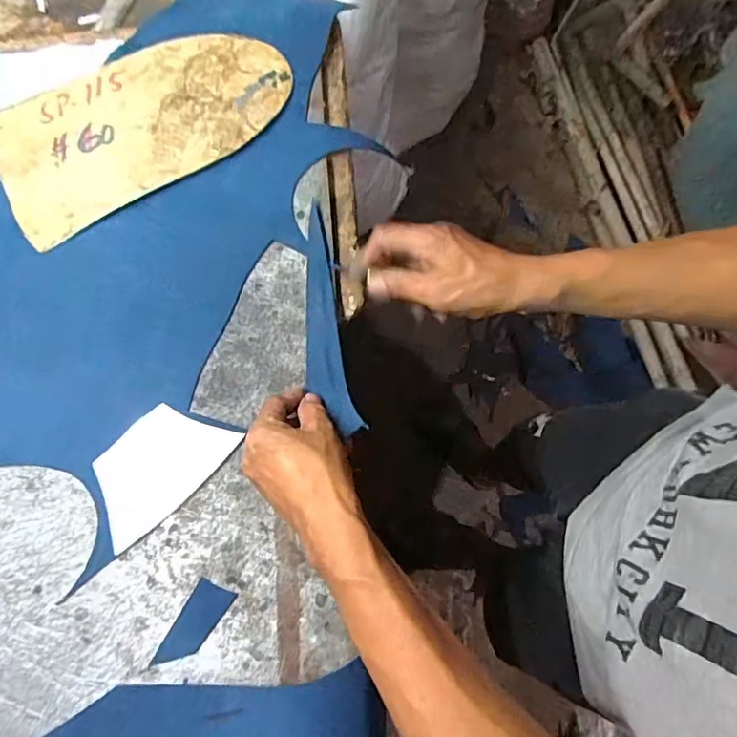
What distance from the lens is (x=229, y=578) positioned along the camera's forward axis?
0.427 metres

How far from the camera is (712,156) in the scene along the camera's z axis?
4.730ft

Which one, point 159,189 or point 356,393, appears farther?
point 356,393

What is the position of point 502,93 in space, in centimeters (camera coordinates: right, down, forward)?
(38.3, -78.5, 164.5)

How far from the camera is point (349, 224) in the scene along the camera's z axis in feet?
1.702

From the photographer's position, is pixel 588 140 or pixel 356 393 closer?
pixel 356 393

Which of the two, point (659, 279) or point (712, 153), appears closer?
point (659, 279)

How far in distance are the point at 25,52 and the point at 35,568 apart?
1.618ft

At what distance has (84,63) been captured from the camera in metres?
0.554

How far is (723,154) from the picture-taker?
4.670 feet

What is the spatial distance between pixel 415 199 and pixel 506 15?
0.534 metres

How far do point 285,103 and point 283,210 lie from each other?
0.104 metres

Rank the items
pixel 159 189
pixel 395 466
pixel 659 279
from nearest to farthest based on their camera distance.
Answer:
pixel 659 279, pixel 159 189, pixel 395 466

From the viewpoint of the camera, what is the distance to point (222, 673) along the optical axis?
15.96 inches

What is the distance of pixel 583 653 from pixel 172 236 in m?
0.539

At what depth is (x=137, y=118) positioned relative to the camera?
52.8 cm

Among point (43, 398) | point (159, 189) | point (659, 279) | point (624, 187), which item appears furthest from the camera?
point (624, 187)

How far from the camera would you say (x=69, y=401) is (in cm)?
46.1

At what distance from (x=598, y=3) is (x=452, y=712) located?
5.954 feet

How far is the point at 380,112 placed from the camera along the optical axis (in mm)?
1234

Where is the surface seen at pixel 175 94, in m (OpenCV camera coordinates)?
(-0.181, -0.254, 0.532)

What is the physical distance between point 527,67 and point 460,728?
176.3cm

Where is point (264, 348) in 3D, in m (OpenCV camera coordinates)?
(-0.090, -0.016, 0.481)
